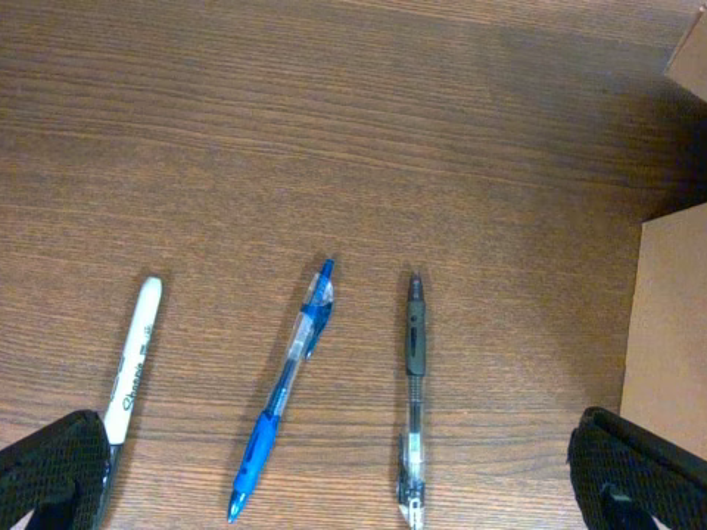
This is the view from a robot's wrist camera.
Measure the gap from the fingertips to the blue pen.
Answer: Around 16.7 cm.
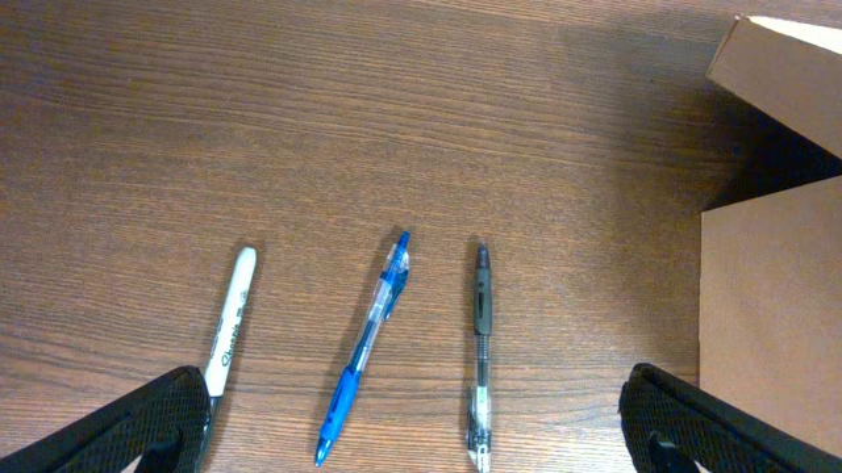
Measure the gap from the fingertips to the white marker.
Answer: Around 19.0 cm.
